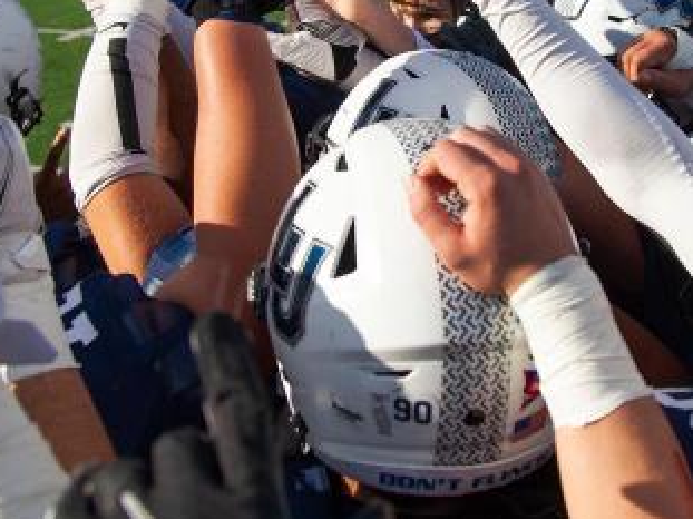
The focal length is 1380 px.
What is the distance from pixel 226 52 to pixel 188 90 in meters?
0.88

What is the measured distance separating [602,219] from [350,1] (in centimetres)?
93

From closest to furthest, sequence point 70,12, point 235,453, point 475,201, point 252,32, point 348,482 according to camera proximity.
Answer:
point 235,453 → point 475,201 → point 348,482 → point 252,32 → point 70,12

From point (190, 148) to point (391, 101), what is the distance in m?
0.83

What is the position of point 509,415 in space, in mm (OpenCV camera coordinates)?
(240, 230, 2037)

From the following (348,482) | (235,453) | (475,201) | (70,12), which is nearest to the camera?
(235,453)

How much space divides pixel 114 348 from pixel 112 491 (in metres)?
1.22

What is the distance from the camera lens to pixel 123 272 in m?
2.93

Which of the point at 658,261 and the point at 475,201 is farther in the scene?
the point at 658,261

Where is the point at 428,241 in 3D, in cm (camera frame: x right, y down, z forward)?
(12, -3, 199)

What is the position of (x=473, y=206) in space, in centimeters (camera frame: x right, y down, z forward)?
(17, -7, 182)

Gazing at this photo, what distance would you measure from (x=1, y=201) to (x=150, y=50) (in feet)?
3.62

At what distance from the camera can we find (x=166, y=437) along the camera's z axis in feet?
4.32

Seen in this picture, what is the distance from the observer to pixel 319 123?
3591mm

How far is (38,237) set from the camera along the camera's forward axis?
2.36 metres

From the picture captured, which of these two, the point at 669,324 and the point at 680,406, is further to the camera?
the point at 669,324

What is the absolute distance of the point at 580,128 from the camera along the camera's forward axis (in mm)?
2561

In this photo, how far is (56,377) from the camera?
2.10 metres

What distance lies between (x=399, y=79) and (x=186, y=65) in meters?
0.77

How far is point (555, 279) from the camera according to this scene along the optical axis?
180 cm

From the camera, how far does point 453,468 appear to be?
2.09m

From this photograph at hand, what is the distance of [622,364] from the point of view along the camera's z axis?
179cm

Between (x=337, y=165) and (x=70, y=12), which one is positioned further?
(x=70, y=12)
